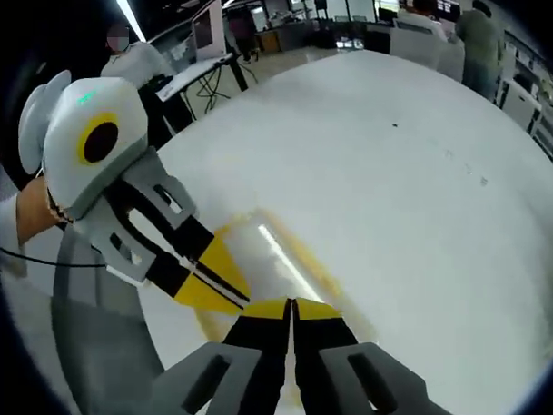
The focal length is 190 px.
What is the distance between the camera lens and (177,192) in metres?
0.121

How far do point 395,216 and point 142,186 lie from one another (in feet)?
0.892

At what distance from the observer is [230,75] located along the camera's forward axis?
9.295ft

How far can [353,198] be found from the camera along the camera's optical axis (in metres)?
0.250

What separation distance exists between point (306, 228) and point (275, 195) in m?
0.074

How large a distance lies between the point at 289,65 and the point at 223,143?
11.096 feet

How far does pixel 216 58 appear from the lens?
48.8 cm

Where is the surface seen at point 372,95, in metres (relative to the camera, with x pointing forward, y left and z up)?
(0.386, -0.240, 0.289)

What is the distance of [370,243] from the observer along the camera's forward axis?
0.211 metres

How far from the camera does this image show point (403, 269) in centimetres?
18.1

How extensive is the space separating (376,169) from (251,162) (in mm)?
217

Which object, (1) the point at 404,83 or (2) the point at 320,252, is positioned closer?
(2) the point at 320,252

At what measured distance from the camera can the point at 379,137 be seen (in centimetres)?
30.0

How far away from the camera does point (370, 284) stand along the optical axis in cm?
18.6

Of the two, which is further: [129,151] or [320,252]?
[320,252]

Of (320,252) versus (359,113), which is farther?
(359,113)

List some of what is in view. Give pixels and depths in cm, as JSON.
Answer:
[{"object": "container", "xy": [270, 251], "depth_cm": 24.4}]

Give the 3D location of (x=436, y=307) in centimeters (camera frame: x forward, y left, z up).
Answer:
(14.1, -18.3, -11.5)
